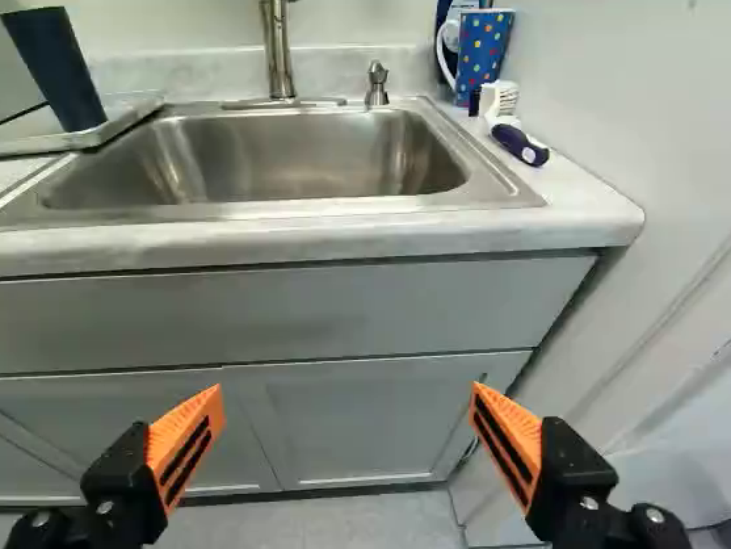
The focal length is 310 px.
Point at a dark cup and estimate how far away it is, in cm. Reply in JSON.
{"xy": [41, 33], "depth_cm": 40.8}
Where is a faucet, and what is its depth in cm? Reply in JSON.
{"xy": [277, 33], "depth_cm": 53.5}
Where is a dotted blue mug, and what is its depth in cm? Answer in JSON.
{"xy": [484, 28], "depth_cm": 49.7}
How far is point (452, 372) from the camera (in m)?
0.474
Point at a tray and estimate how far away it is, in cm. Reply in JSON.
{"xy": [135, 107], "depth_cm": 55.4}
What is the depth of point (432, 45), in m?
0.644
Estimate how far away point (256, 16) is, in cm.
61.8
